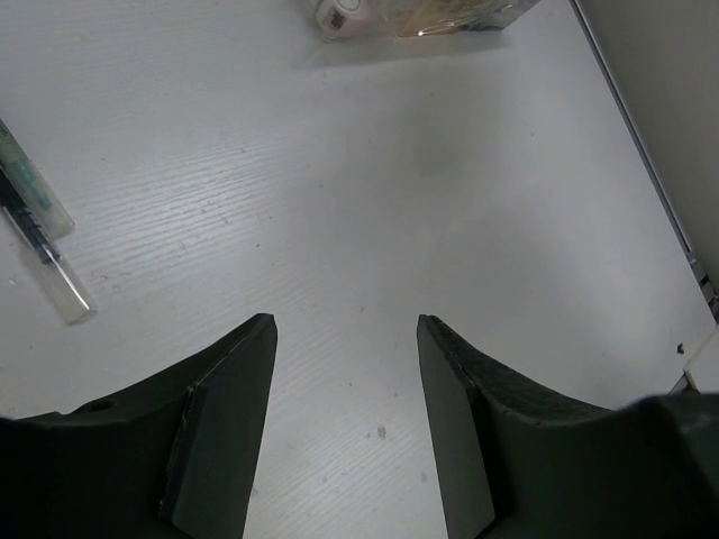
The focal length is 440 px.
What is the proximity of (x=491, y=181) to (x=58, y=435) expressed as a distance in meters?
0.394

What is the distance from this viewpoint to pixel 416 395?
0.314 m

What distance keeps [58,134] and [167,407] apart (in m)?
0.234

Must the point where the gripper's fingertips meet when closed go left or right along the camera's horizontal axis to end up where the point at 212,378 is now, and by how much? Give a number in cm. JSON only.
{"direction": "left", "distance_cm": 2.5}

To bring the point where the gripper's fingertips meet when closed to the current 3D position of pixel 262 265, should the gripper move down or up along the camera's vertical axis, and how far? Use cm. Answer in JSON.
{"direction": "up", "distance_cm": 2.3}

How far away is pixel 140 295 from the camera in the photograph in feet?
0.793

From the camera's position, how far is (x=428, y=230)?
0.350m

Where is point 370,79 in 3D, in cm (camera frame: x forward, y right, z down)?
(35.1, 0.6, -15.7)

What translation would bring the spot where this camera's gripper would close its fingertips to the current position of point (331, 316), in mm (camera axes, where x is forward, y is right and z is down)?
(146, -15, 11)

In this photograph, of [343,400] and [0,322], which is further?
[343,400]

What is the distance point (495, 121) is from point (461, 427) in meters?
0.391

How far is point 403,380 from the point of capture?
0.312 meters

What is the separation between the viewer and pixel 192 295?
10.04 inches

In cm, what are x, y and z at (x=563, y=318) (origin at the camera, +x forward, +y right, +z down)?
(40.7, 18.7, 4.0)

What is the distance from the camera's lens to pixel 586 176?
0.470 metres

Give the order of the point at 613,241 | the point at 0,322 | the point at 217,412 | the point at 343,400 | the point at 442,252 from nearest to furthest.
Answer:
the point at 217,412 < the point at 0,322 < the point at 343,400 < the point at 442,252 < the point at 613,241

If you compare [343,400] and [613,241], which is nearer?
[343,400]

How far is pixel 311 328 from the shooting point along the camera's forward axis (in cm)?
28.7

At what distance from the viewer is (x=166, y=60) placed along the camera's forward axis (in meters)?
0.274

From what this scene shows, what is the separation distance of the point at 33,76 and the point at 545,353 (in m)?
0.412

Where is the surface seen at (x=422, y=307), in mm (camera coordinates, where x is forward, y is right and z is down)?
(332, 45, 24)

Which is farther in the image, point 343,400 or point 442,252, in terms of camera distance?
point 442,252

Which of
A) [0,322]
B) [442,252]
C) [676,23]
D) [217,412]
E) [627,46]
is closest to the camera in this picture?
[217,412]

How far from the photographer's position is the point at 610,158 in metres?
0.500

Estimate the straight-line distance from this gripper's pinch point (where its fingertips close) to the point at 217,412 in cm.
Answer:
6.5

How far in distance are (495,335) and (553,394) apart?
29.4cm

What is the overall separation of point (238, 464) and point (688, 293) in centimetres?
59.5
